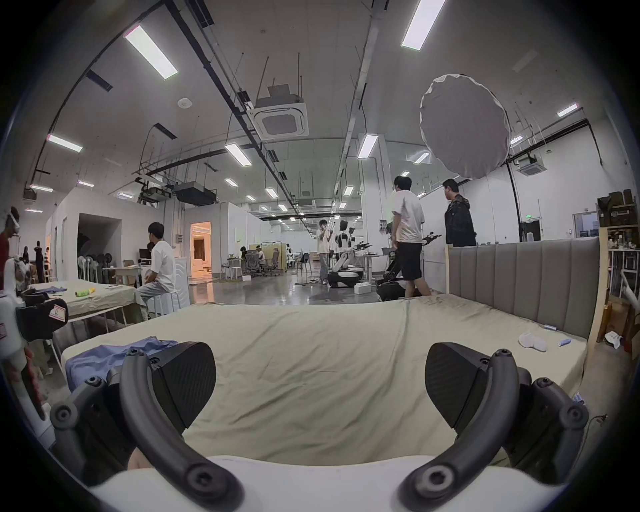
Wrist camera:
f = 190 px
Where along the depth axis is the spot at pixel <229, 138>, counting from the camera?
551.4 centimetres
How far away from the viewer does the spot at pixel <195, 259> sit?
712.7 centimetres
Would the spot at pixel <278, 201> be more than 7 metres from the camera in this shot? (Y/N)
Y
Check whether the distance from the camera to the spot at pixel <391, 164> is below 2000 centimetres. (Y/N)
Y
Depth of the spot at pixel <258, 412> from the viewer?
30.5 centimetres
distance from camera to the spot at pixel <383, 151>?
627.6 centimetres
